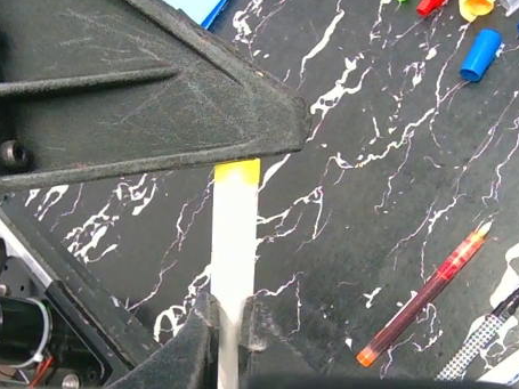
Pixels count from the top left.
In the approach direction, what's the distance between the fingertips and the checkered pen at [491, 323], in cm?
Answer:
7.0 centimetres along the approach axis.
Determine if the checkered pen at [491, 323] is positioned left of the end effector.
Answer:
No.
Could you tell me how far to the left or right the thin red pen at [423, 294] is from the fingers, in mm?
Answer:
Estimate: 112 millimetres right.
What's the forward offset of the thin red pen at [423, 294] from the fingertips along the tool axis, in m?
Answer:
0.095 metres or so.
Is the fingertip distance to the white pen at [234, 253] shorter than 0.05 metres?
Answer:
Yes.
